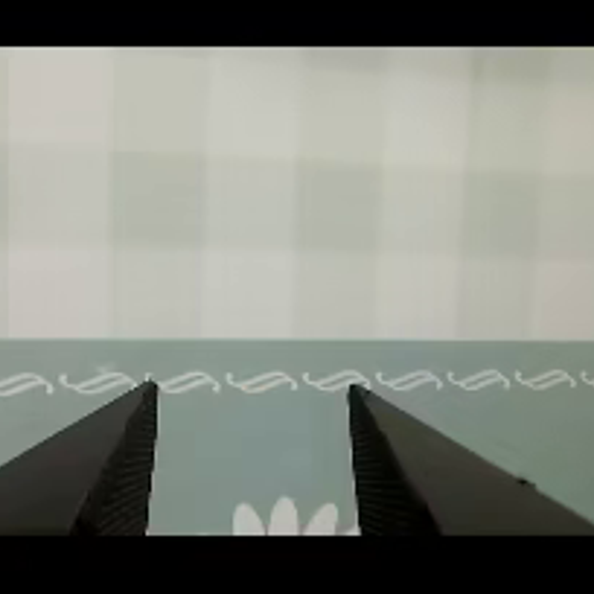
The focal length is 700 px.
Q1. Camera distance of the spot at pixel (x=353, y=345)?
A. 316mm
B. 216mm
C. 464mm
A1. A.

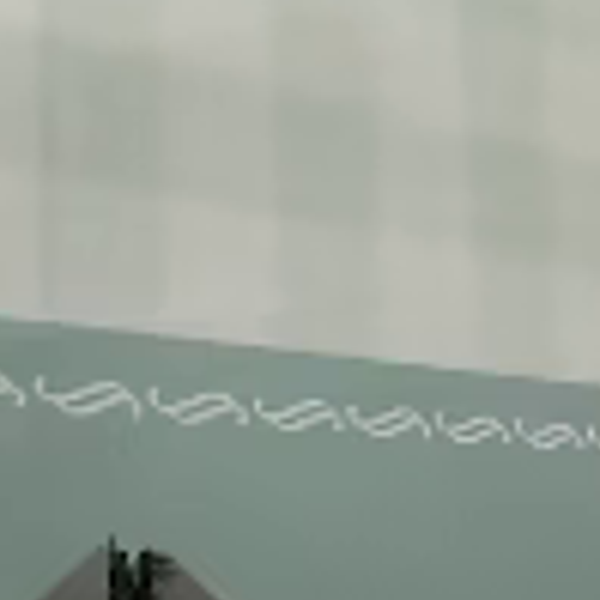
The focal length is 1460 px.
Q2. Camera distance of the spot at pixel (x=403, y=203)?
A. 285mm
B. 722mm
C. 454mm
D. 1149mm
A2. C.

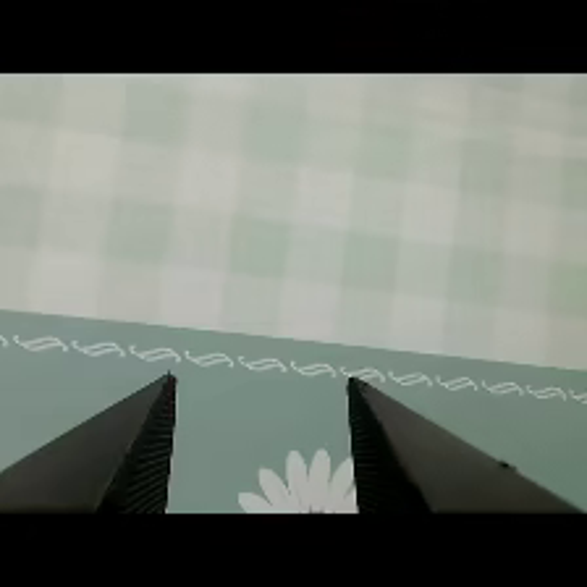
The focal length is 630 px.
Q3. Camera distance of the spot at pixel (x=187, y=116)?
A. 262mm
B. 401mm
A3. B.

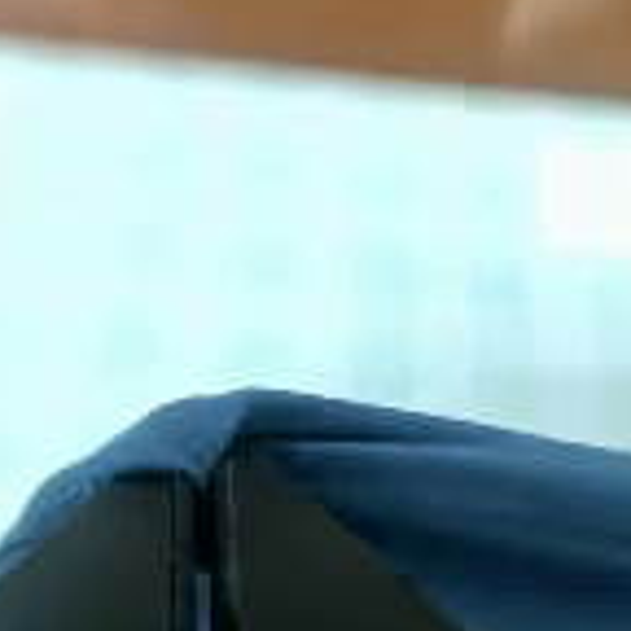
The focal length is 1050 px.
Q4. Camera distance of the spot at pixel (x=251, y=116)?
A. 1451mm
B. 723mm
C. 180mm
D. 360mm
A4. B.

